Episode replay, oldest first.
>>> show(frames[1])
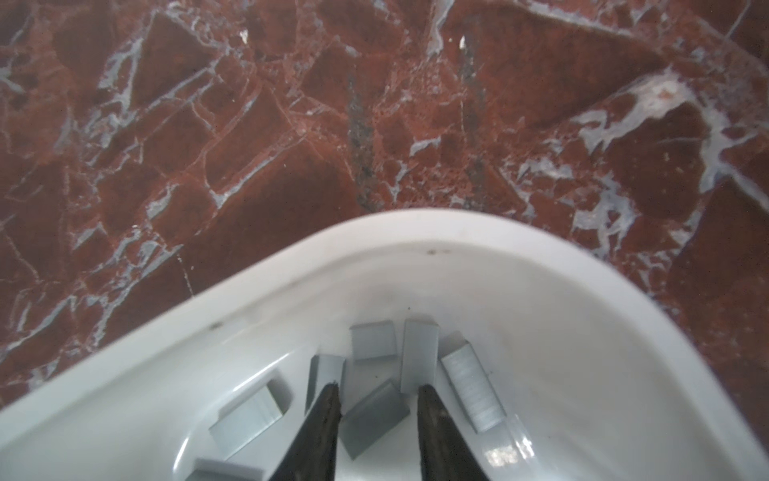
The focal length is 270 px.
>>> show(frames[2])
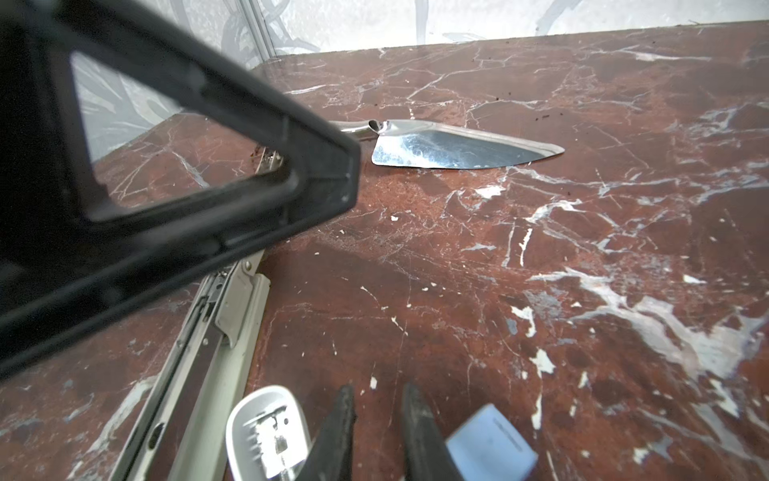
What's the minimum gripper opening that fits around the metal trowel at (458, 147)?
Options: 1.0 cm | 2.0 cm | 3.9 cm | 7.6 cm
3.9 cm
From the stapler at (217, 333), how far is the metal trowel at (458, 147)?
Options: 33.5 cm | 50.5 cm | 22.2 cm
22.2 cm
